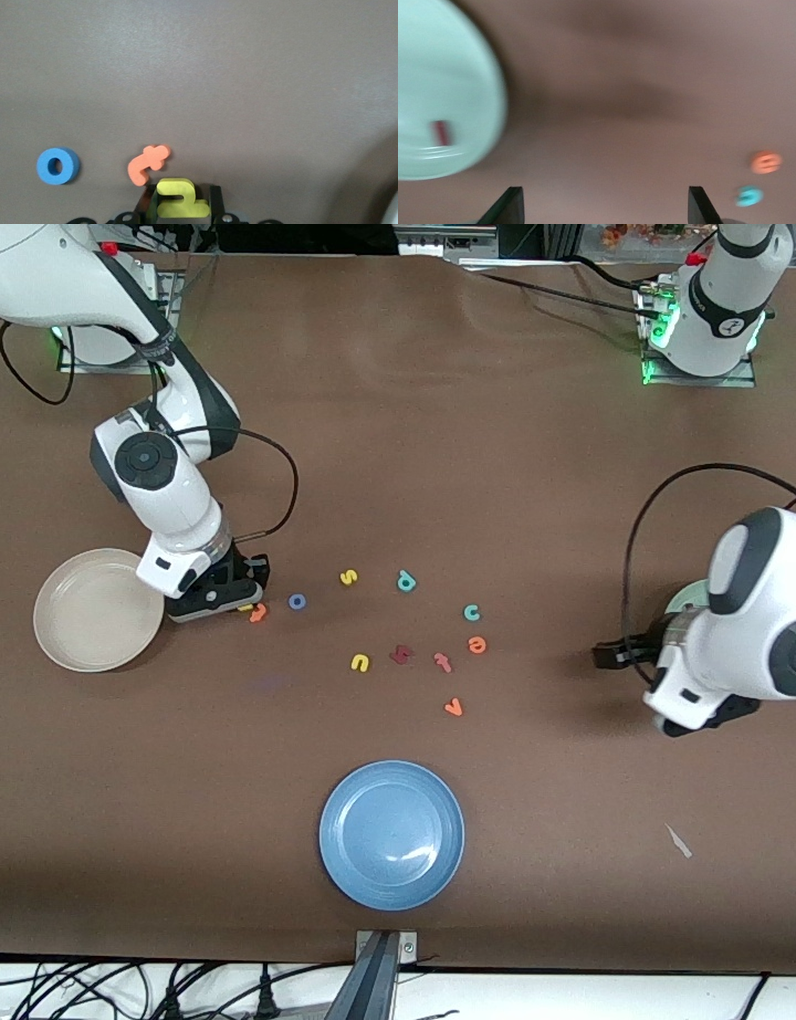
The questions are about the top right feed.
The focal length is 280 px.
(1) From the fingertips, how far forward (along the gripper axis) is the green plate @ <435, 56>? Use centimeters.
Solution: 8 cm.
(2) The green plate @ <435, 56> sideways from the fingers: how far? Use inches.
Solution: Left: 6 in.
